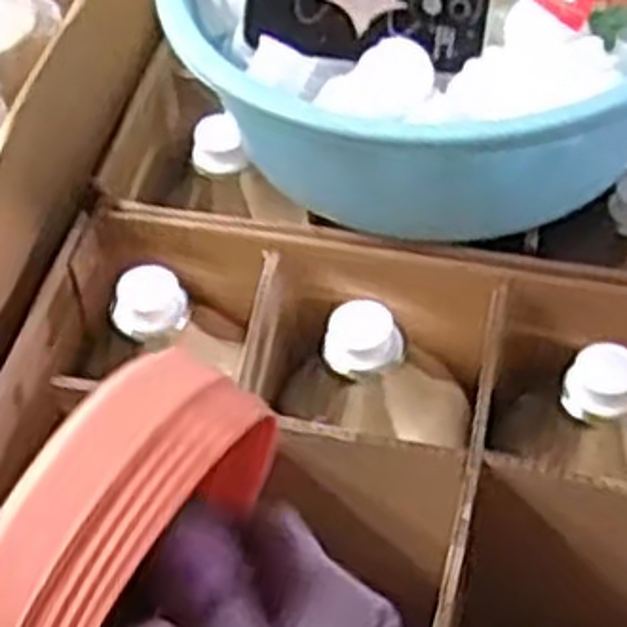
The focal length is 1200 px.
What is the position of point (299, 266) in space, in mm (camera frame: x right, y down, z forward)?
(-10, -31, 810)

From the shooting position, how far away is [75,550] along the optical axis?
0.343 meters

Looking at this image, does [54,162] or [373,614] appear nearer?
[373,614]

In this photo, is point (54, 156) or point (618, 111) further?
point (54, 156)

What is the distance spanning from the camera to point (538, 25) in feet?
2.401

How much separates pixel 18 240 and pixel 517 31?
344 millimetres

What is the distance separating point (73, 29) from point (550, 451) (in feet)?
1.449

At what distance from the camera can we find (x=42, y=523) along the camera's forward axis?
34.6 centimetres

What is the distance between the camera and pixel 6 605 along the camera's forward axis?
344 millimetres

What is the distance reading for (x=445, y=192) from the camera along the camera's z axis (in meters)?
0.734

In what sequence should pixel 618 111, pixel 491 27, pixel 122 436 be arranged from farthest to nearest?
pixel 491 27, pixel 618 111, pixel 122 436

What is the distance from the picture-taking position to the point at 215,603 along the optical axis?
0.370 m

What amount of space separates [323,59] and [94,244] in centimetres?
20.2

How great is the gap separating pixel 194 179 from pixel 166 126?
0.081 m

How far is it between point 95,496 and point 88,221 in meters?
0.493

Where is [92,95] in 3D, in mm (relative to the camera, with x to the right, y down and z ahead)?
(-159, -155, 870)

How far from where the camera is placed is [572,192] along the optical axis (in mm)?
763

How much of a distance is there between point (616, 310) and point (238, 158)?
0.284 meters

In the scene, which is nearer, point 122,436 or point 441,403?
point 122,436

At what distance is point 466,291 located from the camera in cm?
79.3

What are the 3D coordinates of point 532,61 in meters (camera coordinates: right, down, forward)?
(0.130, -0.149, 0.724)

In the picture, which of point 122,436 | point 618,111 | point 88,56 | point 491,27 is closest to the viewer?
point 122,436

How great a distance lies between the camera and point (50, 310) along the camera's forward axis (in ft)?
2.559
